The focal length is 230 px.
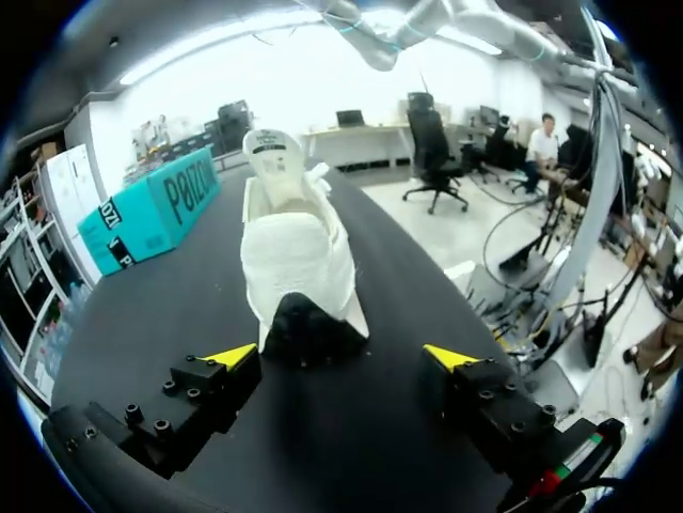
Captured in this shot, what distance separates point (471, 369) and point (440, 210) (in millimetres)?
2208

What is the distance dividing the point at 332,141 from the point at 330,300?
3263mm

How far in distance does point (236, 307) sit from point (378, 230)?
0.705 ft

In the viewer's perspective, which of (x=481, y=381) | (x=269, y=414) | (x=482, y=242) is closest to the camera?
(x=481, y=381)

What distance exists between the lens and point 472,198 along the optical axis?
218.1cm

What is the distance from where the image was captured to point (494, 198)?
2.182 meters

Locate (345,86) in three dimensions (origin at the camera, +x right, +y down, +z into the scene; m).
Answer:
(0.042, -2.396, 2.389)

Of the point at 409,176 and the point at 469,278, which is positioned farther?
the point at 409,176

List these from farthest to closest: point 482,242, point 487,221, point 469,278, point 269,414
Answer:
point 487,221 > point 482,242 > point 469,278 > point 269,414

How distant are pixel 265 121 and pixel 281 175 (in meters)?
3.000

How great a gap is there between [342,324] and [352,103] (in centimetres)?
329.1

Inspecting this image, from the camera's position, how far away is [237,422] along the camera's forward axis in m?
0.127

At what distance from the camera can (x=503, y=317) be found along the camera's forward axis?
77.1 cm

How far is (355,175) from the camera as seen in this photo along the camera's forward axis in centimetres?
306.0

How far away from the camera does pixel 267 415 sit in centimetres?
13.4

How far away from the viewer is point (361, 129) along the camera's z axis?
91.88 inches

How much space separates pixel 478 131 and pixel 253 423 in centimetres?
401.6

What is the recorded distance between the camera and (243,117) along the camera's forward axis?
6.706ft

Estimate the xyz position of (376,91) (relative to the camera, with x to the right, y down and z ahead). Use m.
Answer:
(0.483, -2.425, 2.511)

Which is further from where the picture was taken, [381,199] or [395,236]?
[381,199]

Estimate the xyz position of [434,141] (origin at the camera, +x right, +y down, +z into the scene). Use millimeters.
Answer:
(771, -1002, 1571)

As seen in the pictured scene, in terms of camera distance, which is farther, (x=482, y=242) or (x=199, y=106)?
(x=199, y=106)

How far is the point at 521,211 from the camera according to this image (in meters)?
1.925
